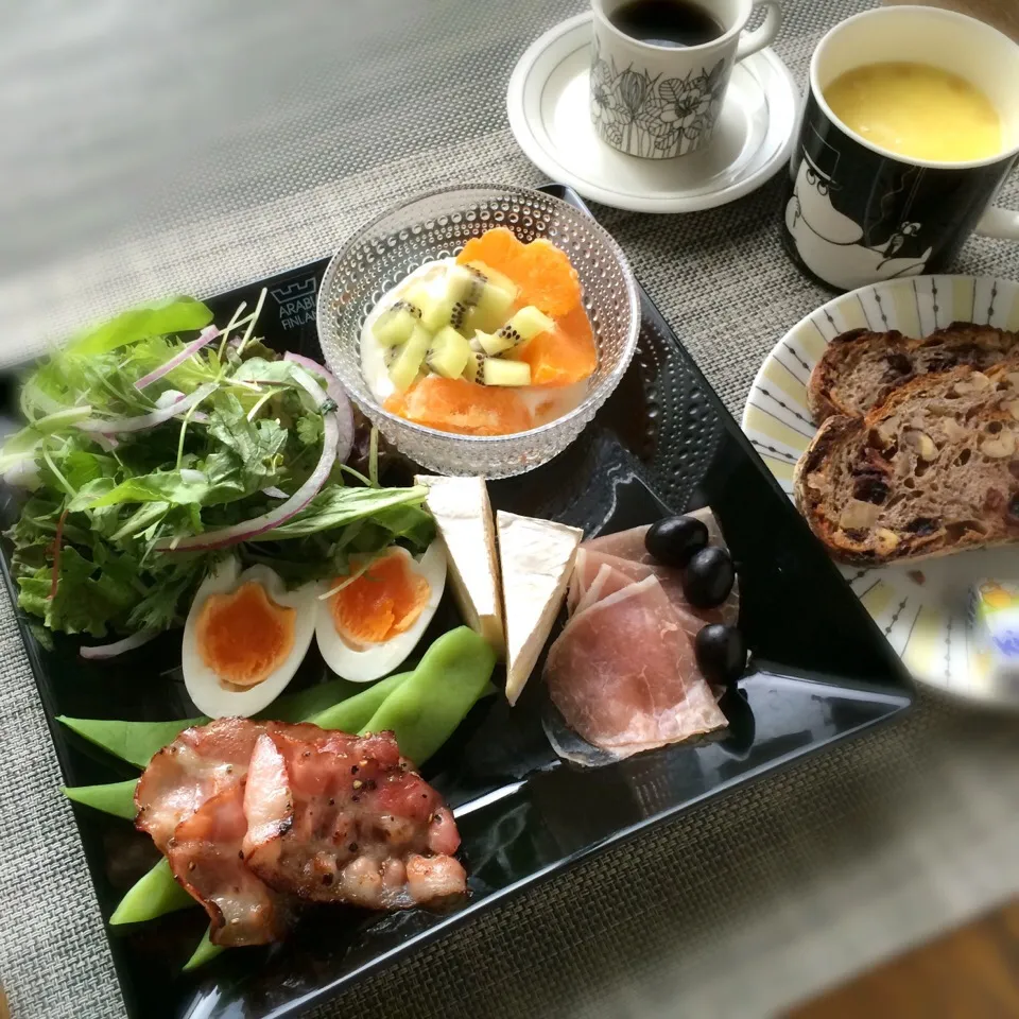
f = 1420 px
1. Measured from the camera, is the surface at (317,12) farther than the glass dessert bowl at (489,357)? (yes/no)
No
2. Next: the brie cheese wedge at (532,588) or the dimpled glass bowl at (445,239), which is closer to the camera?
brie cheese wedge
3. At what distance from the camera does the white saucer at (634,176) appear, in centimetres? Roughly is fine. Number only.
57
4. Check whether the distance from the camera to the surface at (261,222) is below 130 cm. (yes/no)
Yes
